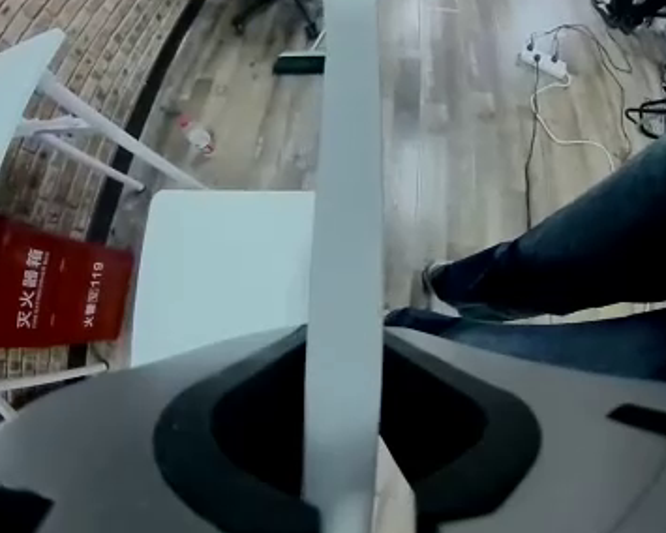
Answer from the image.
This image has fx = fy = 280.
Q: Is the spot at (196, 126) less than 200 cm out from the lens? (Y/N)
A: Y
Q: From this vantage point, how far off is the spot at (453, 29) (cm)? Just the number.
A: 92.2
Q: how far between the spot at (196, 126) and the spot at (453, 29)
Report lengths in cm. Just the number.
A: 119.3
